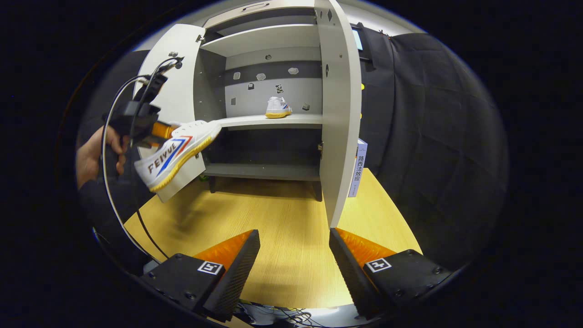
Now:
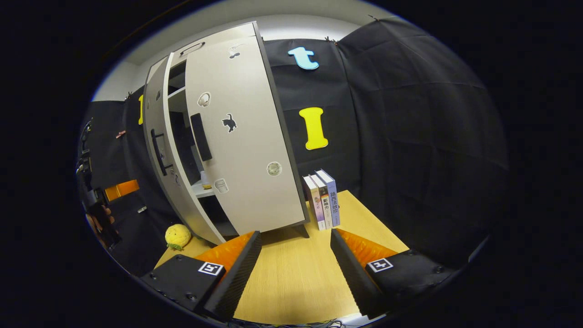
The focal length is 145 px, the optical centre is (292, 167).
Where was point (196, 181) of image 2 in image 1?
[222, 117]
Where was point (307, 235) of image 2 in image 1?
[320, 198]
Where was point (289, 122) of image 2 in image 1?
hidden
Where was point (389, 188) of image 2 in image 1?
[406, 181]
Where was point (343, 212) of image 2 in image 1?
[361, 186]
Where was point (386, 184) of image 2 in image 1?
[404, 176]
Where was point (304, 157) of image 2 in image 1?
hidden
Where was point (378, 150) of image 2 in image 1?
[407, 140]
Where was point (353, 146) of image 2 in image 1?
[384, 130]
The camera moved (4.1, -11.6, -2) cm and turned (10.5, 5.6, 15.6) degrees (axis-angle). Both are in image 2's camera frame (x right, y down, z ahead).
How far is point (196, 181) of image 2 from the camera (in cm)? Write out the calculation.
Same point in image 1: (222, 117)
Lens distortion: too large to triangulate
Depth ≈ 63.7 cm
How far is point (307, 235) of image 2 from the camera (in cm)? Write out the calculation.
Same point in image 1: (320, 198)
Lens distortion: too large to triangulate
Depth ≈ 53.6 cm
